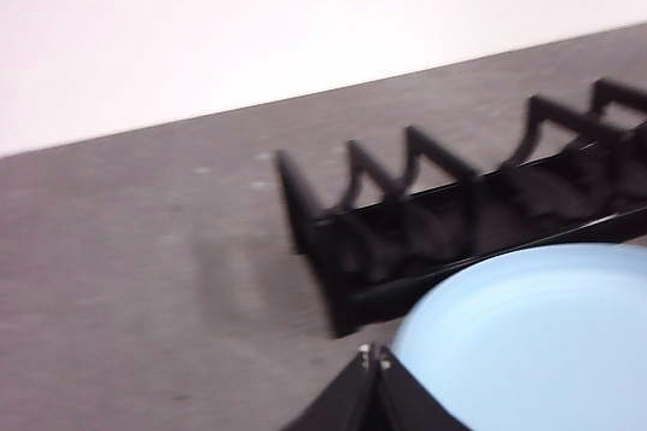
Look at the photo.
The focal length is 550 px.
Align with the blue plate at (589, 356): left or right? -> right
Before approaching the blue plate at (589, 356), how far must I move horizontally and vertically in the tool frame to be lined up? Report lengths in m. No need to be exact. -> right 0.11; down 0.08
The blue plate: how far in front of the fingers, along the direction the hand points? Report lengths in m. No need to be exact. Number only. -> 0.15
